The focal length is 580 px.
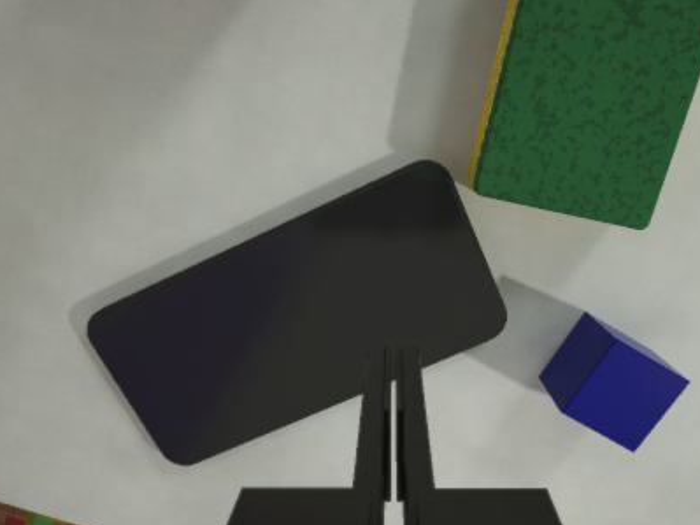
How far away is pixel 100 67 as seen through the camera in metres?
0.218

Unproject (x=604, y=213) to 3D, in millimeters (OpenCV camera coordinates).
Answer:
(86, -16, 191)

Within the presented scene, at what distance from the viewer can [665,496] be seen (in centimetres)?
24.1

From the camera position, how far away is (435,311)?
8.69 inches

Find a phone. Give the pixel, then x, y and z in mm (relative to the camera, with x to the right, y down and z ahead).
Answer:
(300, 315), at (-19, 21, 224)

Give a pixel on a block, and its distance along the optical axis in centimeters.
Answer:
[611,381], 19.6 centimeters

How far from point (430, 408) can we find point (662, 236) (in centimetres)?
11.5

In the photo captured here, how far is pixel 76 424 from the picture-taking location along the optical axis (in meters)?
0.250

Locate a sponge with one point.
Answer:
[602,50]

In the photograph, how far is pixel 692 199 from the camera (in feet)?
0.701

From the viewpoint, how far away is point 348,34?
0.688ft

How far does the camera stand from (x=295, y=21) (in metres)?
0.210

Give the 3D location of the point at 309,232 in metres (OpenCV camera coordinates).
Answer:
(-0.015, -0.010, 0.217)

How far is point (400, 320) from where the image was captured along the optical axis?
222 mm

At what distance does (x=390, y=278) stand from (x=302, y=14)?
0.321 ft
